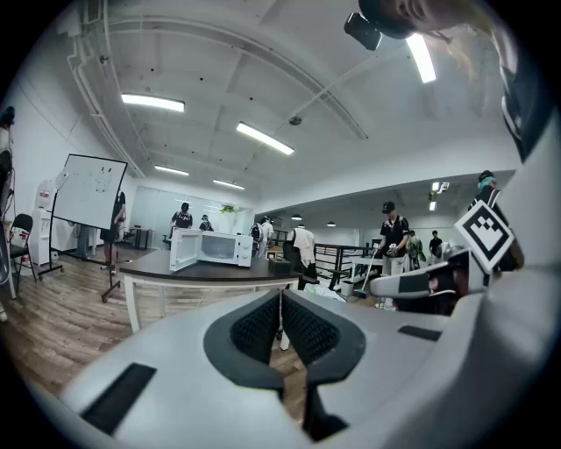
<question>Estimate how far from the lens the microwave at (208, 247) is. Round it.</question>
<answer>1.0 meters.</answer>
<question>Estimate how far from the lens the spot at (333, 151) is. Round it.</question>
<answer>3.3 meters.</answer>
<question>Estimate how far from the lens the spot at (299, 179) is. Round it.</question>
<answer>4.4 meters.</answer>
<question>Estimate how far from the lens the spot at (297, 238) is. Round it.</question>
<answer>1.5 meters.</answer>
